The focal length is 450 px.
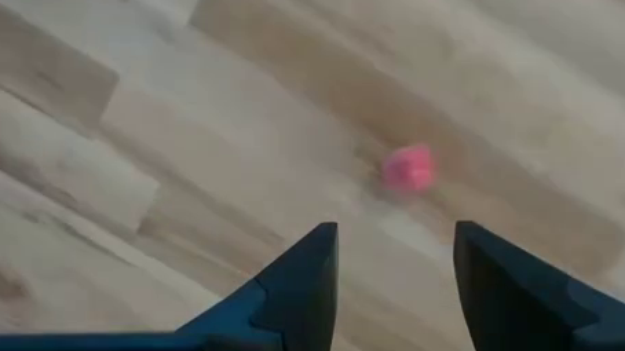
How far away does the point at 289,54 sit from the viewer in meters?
0.255

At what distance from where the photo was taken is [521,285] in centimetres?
6.9

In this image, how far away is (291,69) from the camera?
0.257 m

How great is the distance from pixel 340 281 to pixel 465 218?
0.087 m

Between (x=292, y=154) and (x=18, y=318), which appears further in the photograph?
(x=18, y=318)

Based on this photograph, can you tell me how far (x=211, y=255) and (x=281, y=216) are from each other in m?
0.049

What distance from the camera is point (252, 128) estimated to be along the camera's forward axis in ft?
0.866

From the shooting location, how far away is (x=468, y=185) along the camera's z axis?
26.3 centimetres

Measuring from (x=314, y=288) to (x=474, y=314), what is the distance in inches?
1.44

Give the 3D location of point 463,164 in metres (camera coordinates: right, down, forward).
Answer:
(0.091, -0.007, 0.261)

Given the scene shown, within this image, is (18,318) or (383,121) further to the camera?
(18,318)

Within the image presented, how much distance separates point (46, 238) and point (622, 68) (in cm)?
35.9

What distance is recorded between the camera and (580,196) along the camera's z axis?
0.856ft

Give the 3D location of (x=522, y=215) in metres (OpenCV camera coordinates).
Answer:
(0.130, 0.025, 0.265)

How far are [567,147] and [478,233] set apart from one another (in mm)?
203

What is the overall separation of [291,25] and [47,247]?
0.197m

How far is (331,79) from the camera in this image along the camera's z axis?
25.7cm

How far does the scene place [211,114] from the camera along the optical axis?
0.865 feet

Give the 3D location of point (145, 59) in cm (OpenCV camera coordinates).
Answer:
(-9.4, -6.6, 26.0)

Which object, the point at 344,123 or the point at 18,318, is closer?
the point at 344,123

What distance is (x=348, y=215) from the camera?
0.270 m
